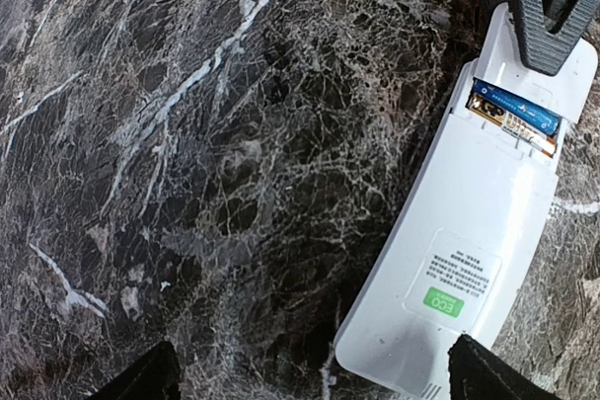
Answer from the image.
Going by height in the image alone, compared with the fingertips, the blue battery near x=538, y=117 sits higher.
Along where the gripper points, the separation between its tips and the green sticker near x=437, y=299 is 0.8 inches.
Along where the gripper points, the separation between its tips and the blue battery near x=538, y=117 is 2.2 inches.
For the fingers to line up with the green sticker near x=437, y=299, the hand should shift 1.7 inches to the right.
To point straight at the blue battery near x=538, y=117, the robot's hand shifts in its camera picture up.
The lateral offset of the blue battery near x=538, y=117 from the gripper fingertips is 3.7 inches to the right.
